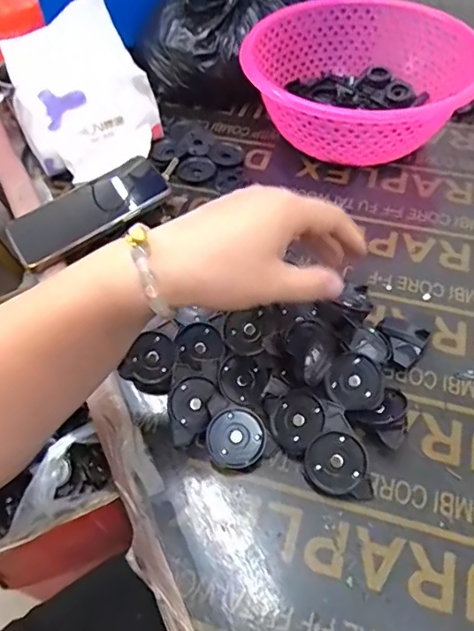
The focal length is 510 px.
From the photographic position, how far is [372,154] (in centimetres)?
53.9

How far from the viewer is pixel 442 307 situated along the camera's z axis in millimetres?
460

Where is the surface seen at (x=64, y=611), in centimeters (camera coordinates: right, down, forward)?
(-15.8, 27.1, 46.3)

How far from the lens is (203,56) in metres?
0.61

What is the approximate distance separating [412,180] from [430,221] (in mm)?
65

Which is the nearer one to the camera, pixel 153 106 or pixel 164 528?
pixel 164 528

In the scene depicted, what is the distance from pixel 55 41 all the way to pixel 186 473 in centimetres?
46.4

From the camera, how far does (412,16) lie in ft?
1.98

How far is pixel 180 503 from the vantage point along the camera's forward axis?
365 millimetres

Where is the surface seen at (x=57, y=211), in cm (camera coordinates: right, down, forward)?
(-19.4, -11.2, 54.7)

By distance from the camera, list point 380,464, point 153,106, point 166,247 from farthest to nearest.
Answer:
1. point 153,106
2. point 380,464
3. point 166,247

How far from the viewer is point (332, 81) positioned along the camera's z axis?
0.64 m

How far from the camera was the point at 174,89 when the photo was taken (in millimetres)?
663

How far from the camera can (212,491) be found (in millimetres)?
367

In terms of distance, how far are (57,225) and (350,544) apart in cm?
43.9

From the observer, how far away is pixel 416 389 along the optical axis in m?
0.41

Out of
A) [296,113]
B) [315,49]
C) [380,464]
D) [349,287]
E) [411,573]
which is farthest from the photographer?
[315,49]

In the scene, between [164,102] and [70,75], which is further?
[164,102]

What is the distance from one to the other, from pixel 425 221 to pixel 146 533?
40.1cm

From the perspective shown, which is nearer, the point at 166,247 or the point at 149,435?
the point at 166,247

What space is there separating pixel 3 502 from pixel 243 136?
560 millimetres

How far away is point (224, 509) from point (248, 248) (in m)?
0.19

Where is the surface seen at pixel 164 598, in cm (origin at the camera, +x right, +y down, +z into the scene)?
(-4.9, 18.9, 33.7)
